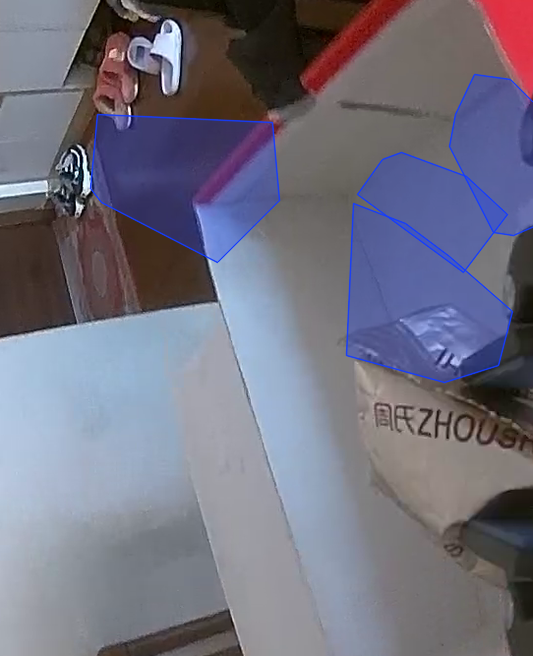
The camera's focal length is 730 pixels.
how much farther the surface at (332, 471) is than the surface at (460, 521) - 242 mm
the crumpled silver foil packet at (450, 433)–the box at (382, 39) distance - 195 mm
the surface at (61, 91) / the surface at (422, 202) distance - 2477 mm
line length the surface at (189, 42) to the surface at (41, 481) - 1438 mm
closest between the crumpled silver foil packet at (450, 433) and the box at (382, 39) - the crumpled silver foil packet
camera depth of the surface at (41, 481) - 1269 mm
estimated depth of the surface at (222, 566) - 676 mm
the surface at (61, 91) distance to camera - 2577 mm
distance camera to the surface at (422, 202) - 401 mm
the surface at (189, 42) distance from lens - 2119 mm
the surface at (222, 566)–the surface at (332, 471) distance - 340 mm
